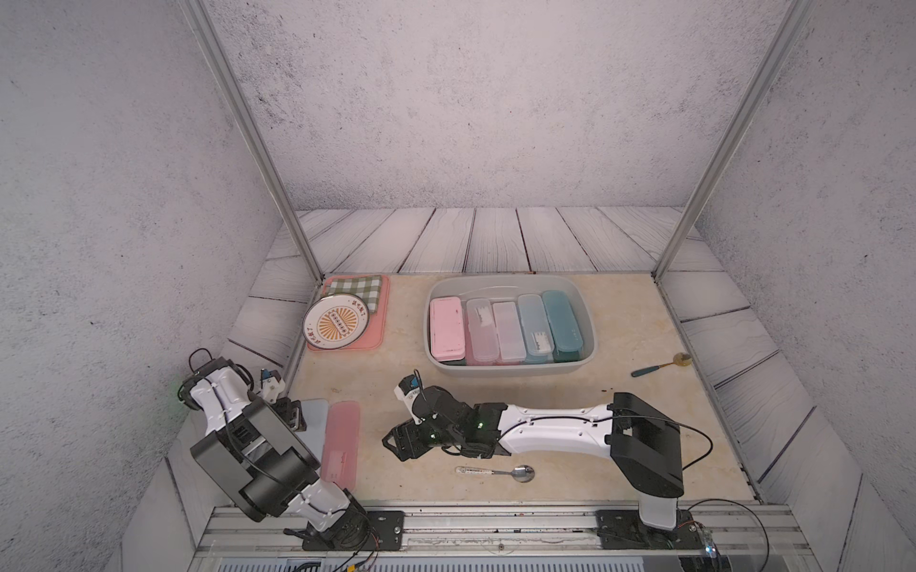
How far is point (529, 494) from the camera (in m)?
0.800
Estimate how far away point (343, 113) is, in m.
0.874
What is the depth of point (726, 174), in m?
0.944
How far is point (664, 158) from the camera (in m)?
0.960
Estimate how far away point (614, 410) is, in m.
0.485
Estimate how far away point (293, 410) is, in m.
0.756
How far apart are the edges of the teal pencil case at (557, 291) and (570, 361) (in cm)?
23.2
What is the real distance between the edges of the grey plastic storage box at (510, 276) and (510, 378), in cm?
31.9
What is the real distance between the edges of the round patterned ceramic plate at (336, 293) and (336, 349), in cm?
18.1
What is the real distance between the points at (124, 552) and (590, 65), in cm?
125.3
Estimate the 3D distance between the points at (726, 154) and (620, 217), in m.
0.294
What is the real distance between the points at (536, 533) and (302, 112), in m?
1.095
